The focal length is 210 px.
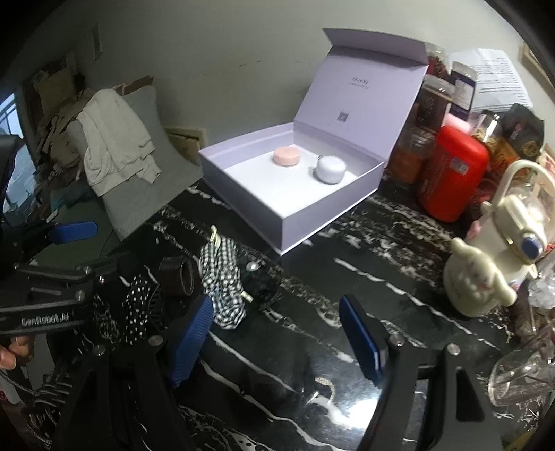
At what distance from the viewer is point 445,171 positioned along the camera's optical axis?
0.244 m

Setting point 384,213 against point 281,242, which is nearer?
point 281,242

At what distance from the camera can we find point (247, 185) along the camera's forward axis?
35.1cm

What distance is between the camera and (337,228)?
0.937ft

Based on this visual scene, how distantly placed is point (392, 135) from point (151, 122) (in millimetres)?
937

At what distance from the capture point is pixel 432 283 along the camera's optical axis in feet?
0.725

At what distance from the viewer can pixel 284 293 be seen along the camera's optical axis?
0.224 metres

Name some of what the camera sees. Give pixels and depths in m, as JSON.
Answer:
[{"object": "lavender cardboard gift box", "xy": [312, 227], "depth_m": 0.268}, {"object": "round pale grey case", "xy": [330, 169], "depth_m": 0.328}, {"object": "round pink case", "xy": [286, 156], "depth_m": 0.372}]

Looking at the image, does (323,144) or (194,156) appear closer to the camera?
(323,144)

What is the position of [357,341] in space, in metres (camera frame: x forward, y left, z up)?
(0.080, -0.036, -0.044)

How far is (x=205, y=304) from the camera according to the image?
0.103 meters

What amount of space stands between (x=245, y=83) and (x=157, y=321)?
0.720 m

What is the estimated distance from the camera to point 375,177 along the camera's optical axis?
1.013 feet

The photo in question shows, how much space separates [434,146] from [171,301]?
0.447 m

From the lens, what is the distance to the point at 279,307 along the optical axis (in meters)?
0.213

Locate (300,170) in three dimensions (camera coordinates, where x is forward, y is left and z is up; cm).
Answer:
(37.7, -4.6, 12.7)

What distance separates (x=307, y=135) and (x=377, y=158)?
0.535ft
